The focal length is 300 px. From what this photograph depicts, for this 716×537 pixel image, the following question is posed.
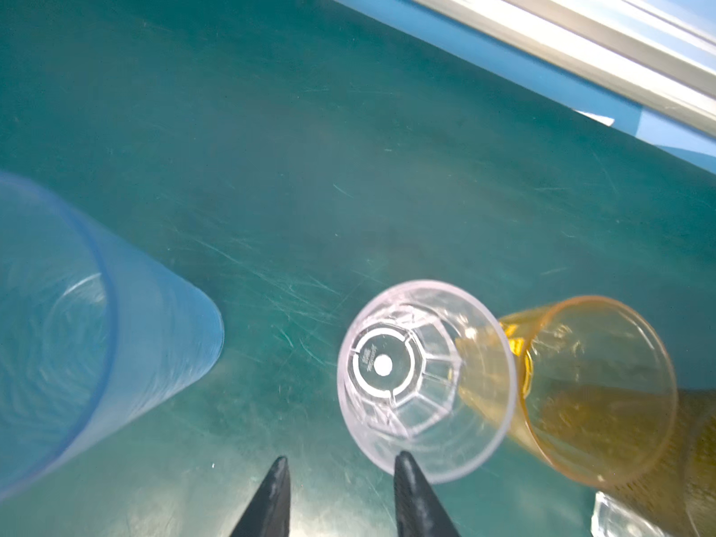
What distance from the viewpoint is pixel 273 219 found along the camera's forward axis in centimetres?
22.6

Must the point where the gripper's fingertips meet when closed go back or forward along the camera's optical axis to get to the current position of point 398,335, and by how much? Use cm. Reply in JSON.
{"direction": "forward", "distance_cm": 13.4}

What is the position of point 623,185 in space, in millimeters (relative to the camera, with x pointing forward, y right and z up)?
(285, 232, 67)

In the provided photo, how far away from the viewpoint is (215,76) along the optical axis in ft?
0.78

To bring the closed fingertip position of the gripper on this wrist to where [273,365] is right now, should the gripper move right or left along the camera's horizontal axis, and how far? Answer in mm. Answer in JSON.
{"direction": "left", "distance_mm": 54}

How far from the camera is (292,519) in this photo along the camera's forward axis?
0.621 feet

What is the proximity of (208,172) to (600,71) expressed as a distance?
0.31 m

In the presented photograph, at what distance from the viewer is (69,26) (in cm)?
22.7

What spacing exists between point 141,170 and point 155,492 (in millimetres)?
208

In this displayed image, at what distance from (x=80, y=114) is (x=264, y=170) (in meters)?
0.14

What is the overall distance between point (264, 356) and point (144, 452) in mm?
96

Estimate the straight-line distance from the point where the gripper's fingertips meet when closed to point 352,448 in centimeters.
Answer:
13.1

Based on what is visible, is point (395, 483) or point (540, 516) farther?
point (540, 516)

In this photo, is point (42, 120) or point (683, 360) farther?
point (683, 360)

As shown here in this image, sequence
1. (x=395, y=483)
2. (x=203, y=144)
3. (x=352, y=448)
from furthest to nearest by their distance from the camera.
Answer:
(x=203, y=144), (x=352, y=448), (x=395, y=483)

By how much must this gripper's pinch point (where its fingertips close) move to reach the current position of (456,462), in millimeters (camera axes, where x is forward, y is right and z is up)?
(44, 51, -24)

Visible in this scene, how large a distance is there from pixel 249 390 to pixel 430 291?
14.1 centimetres

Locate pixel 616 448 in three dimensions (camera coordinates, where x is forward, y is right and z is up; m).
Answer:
(0.153, 0.131, -0.085)

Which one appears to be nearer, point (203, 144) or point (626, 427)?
point (626, 427)

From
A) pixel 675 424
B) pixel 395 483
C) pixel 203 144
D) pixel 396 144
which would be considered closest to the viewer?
pixel 395 483

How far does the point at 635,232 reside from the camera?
0.913 ft

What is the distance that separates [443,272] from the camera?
241mm

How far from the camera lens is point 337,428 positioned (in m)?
0.20

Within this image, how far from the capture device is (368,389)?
213mm

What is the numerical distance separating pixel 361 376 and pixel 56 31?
328mm

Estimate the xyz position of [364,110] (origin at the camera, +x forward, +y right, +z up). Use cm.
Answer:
(25.6, 0.4, 11.8)

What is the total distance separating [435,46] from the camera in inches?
10.94
